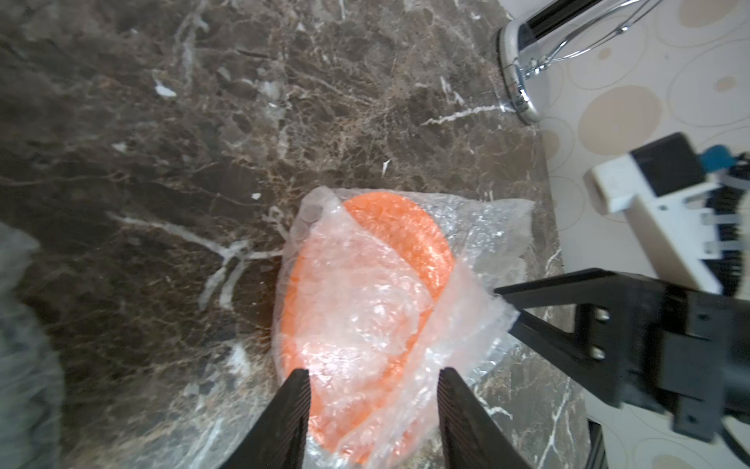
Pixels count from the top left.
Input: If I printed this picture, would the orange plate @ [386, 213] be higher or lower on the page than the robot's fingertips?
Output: Higher.
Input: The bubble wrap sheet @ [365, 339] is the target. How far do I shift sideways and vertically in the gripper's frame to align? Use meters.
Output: Left 0.003 meters / down 0.025 meters.
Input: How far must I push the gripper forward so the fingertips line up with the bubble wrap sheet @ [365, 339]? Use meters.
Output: Approximately 0.042 meters.
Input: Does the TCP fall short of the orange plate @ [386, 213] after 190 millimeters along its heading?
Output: No.
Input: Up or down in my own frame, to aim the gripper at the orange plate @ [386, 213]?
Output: Up.
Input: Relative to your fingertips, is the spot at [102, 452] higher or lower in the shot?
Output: Lower.
